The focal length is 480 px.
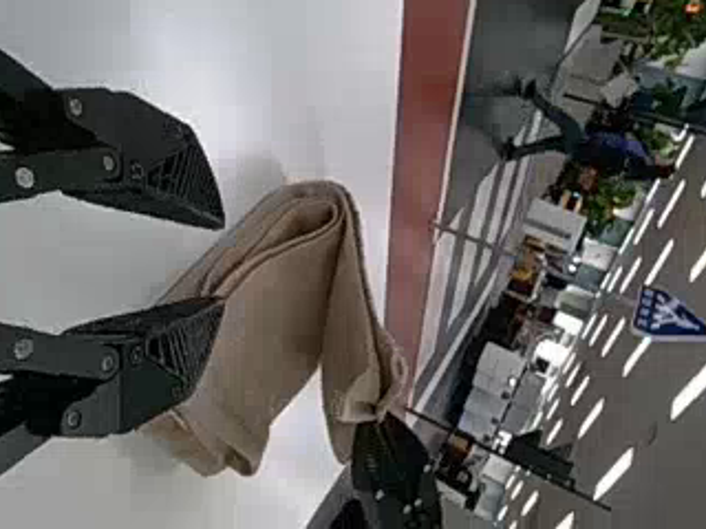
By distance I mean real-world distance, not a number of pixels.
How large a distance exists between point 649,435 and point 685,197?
5.712m

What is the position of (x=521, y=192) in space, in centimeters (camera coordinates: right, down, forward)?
(249.6, -106.0, 689.3)

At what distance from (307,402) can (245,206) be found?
0.342m

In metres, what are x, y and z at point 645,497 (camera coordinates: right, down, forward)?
(3.072, 2.452, 4.784)

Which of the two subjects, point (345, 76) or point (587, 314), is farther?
point (587, 314)

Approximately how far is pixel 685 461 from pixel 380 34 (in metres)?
5.359

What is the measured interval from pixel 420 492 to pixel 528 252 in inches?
347.85

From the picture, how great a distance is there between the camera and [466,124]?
3.453 metres

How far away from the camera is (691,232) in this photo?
738.9 cm

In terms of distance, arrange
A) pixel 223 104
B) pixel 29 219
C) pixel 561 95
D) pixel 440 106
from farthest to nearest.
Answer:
pixel 561 95
pixel 440 106
pixel 223 104
pixel 29 219

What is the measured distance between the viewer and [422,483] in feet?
1.156

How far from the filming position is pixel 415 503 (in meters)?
0.343

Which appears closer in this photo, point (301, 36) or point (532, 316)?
point (301, 36)

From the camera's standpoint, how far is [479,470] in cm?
975.2

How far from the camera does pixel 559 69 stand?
19.731 feet

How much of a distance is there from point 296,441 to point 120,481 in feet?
0.956

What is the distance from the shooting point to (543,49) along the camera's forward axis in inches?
191.24

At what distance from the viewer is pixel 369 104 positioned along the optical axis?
0.441 meters

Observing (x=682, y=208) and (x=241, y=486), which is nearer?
(x=241, y=486)

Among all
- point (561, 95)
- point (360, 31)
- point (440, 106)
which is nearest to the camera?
point (360, 31)

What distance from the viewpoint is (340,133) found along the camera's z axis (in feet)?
1.368

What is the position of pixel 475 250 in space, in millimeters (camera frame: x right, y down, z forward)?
(1459, -171, 5598)

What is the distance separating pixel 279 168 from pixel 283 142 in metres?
0.021
